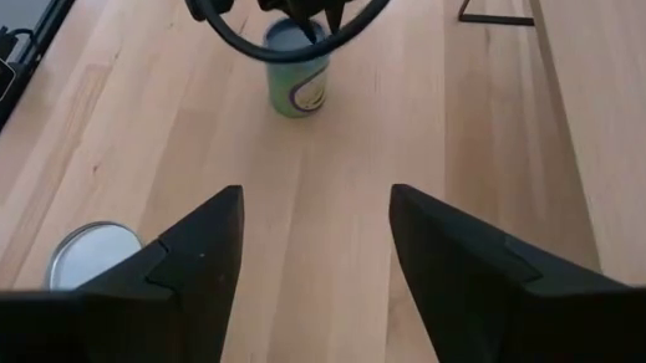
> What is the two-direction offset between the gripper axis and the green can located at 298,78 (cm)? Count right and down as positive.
[0.2, 2.4]
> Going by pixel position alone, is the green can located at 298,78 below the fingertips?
No.
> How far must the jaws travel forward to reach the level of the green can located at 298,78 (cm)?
26.6
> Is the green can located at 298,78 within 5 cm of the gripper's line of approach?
Yes.
